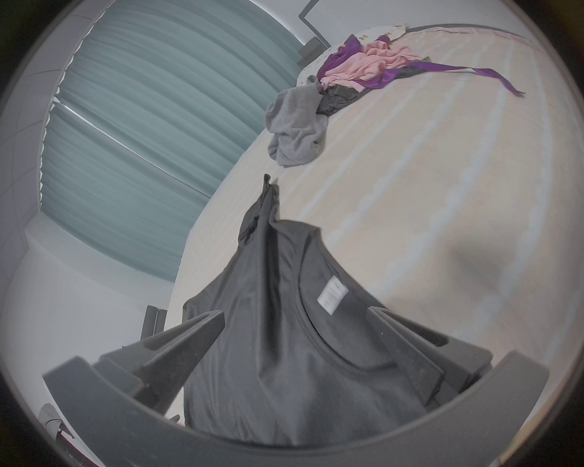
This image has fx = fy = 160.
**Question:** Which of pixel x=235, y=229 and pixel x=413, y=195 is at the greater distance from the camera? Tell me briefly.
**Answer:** Looks like pixel x=235, y=229.

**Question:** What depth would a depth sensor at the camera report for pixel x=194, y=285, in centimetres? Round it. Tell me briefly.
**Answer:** Close to 50 centimetres.

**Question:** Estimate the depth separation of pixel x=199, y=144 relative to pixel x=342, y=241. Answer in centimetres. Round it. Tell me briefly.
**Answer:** Pixel x=199, y=144 is farther by 100 centimetres.

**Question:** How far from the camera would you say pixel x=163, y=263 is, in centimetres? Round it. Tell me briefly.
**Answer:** Its depth is about 183 centimetres.

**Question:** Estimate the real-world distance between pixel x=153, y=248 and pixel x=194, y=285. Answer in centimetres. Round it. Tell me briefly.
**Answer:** Just about 185 centimetres.

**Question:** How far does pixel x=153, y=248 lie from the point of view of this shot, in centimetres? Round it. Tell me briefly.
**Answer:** About 164 centimetres from the camera.

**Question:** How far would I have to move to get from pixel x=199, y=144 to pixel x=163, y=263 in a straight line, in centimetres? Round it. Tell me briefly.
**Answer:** About 171 centimetres.

